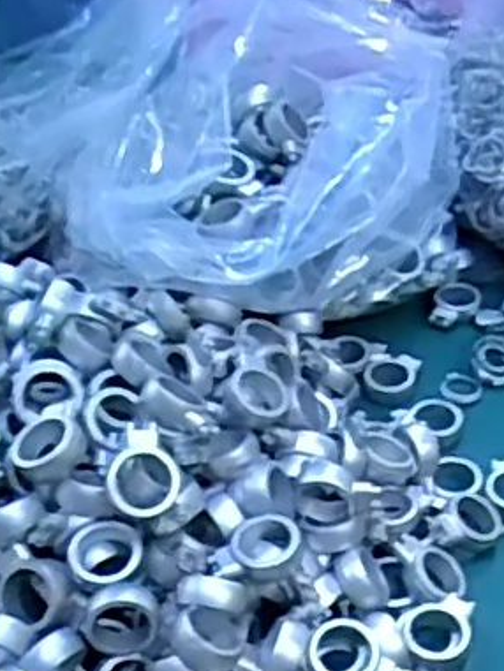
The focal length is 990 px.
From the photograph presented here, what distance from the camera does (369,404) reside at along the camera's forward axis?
485 millimetres

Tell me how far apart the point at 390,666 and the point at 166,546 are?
3.65 inches

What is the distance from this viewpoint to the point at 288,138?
1.606 feet

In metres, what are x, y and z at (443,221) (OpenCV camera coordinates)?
(0.106, -0.063, 0.550)

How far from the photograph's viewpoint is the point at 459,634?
14.33 inches

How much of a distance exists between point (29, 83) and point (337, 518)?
39.4cm

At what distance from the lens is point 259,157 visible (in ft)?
1.640

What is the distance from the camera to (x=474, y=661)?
0.367 meters

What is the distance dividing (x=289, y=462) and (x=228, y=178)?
164 millimetres

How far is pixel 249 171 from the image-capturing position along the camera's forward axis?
1.613ft

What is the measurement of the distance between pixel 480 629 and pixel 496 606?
13 millimetres

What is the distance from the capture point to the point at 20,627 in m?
0.337

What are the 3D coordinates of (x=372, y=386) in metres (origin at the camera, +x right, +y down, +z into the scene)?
(0.060, 0.025, 0.485)

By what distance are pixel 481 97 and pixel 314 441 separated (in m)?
0.244

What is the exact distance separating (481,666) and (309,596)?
0.245ft

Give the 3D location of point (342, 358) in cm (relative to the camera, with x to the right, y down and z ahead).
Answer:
(4.7, 1.2, 50.7)

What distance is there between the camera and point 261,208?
46.1cm

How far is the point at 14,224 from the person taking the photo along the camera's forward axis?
0.558m

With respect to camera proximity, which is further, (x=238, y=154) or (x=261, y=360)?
(x=238, y=154)
